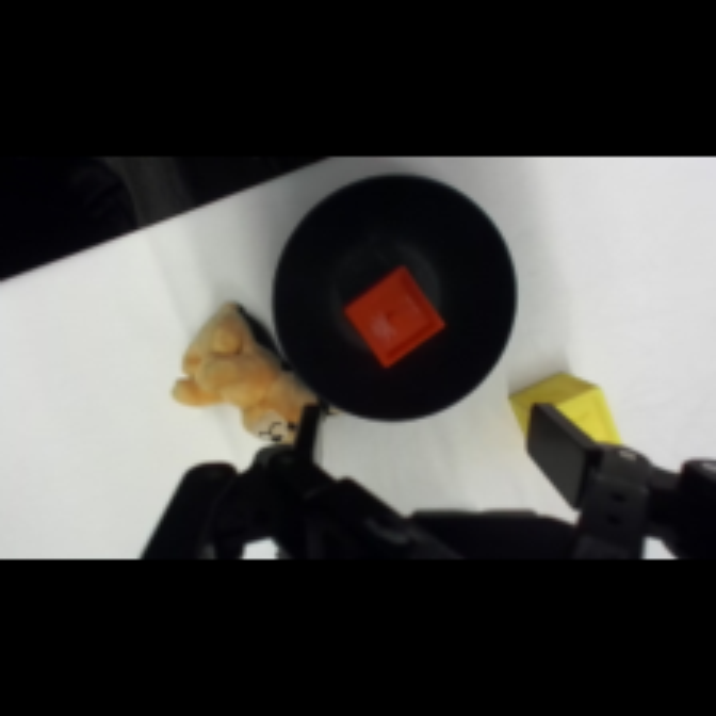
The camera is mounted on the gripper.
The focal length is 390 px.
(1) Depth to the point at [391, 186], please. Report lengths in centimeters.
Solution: Its depth is about 26.8 centimeters.
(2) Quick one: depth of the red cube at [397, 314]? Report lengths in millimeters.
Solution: It's 328 millimeters away.
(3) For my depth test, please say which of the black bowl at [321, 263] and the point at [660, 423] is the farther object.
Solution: The point at [660, 423] is the more distant one.
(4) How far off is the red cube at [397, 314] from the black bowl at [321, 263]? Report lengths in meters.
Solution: 0.077 meters or so.
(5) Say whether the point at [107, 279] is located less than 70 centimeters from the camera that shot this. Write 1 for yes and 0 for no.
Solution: 1
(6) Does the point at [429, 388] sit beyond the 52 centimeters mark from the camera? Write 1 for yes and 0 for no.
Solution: 0
